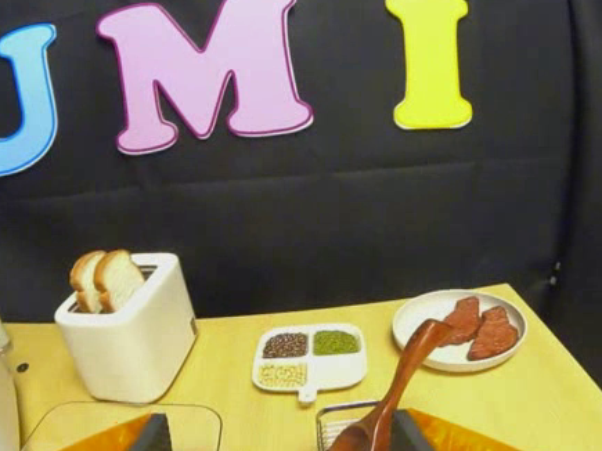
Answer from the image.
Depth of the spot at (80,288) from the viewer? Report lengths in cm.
roughly 52.1 cm
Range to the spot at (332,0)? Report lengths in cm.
roughly 71.8 cm
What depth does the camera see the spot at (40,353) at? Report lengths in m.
roughly 0.659 m
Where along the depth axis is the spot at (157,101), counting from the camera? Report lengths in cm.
roughly 73.6 cm
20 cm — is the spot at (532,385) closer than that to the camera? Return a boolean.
false
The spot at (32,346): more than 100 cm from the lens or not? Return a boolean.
false
